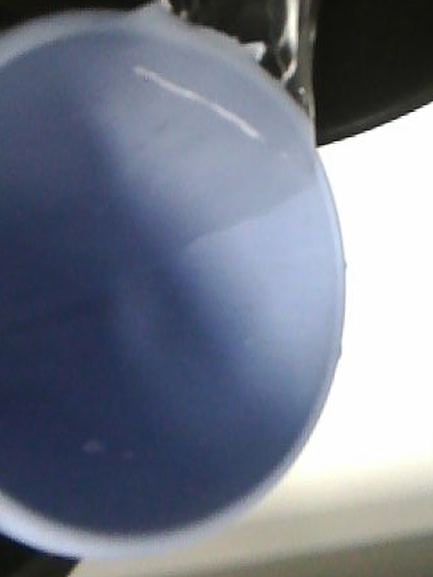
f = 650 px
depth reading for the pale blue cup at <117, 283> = 15 centimetres
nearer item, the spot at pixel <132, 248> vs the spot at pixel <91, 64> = the spot at pixel <91, 64>
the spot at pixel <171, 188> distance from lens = 14 centimetres
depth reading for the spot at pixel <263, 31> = 13 centimetres
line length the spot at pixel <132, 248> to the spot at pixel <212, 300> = 2 centimetres
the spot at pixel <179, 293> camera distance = 15 centimetres
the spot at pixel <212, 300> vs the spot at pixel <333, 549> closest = the spot at pixel <212, 300>
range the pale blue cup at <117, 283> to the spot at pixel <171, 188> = 3 centimetres
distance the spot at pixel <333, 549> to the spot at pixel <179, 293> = 26 centimetres
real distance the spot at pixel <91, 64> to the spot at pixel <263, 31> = 5 centimetres
